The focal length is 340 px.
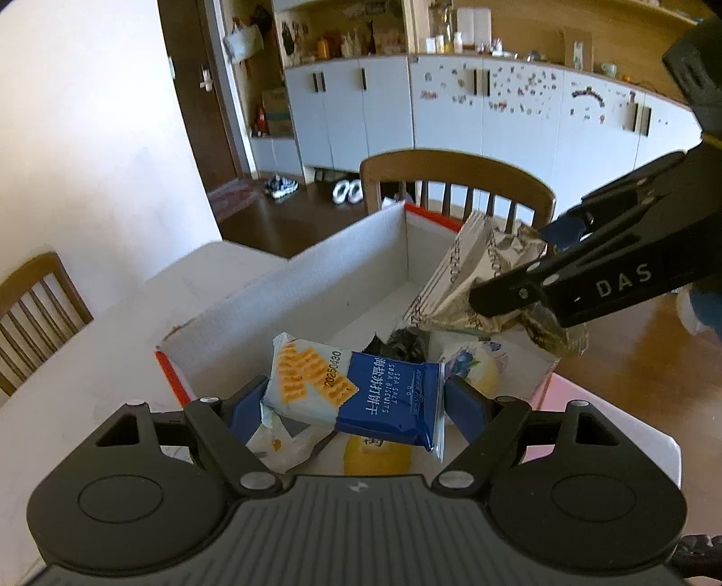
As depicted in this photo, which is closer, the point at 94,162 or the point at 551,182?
the point at 94,162

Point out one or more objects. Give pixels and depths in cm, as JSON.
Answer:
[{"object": "silver bag", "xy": [455, 294], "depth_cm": 18.3}]

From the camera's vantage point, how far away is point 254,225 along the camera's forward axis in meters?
2.219

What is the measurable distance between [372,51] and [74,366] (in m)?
2.286

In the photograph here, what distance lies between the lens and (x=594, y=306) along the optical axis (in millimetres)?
97

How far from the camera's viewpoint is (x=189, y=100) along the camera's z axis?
221.3 centimetres

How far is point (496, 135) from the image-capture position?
1.466m

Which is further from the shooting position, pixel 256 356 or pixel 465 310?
pixel 256 356

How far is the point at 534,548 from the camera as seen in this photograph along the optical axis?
37 millimetres

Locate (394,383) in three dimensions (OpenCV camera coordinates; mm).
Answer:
(15, 36, 140)

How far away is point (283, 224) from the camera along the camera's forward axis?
2.181 metres

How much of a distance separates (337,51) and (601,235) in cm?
250.5

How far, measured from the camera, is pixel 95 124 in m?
0.697

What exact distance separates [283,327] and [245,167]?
3010 millimetres

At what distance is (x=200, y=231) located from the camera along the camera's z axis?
119.7 centimetres

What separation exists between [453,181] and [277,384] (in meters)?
0.664

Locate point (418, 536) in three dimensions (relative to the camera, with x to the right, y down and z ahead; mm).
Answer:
(10, 38, 44)

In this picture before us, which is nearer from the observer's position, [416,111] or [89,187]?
[89,187]
